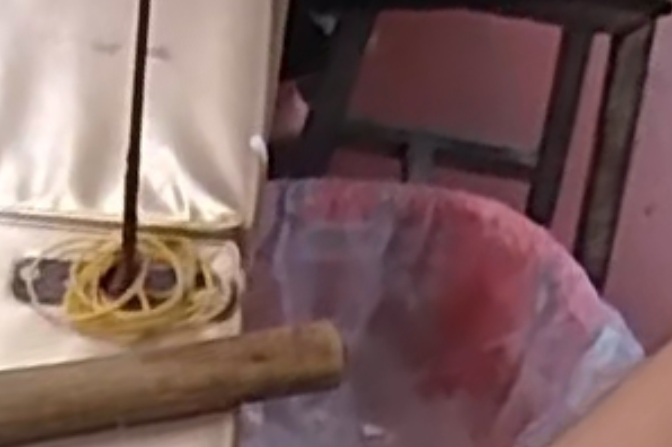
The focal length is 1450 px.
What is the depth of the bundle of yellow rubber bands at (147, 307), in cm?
53.2
